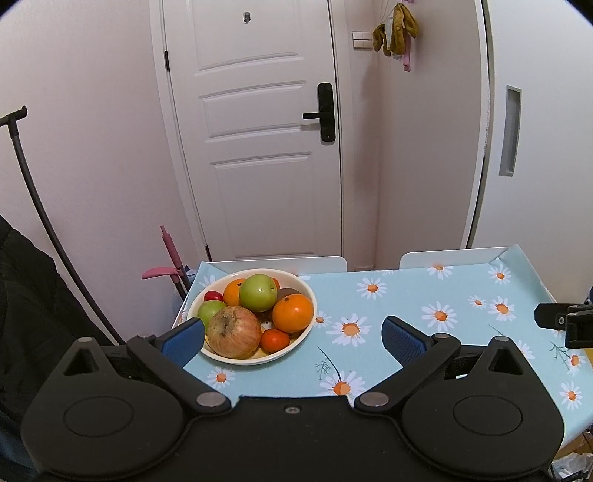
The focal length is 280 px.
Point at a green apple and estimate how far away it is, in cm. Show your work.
Location: (258, 291)
Edges: (239, 293), (277, 293)
Apparent size = 277 − 239 = 38 px
Actual size ≈ 5.4 cm
Distance = focal length × actual size ÷ apparent size = 280 × 5.4 ÷ 38 = 39.8 cm
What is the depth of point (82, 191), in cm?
66.6
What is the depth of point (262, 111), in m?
1.144
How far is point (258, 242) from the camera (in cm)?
154.4
